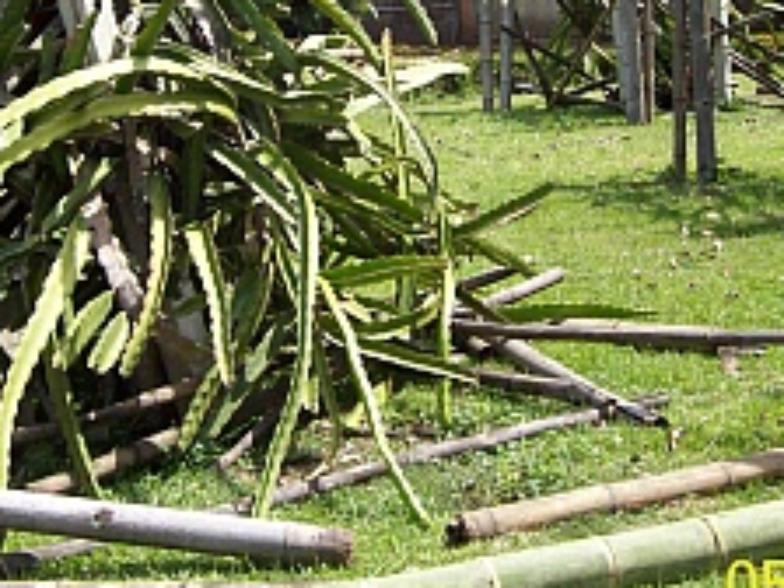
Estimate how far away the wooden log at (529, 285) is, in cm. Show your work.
Endpoints: (485, 305), (565, 271)
Actual size ≈ 33.0 cm
Apparent size = √((565 - 485)² + (305 - 271)²) = 87 px
Focal length ≈ 1710 px
Depth = focal length × actual size / apparent size = 1710 × 33.0 / 87 = 648.6 cm
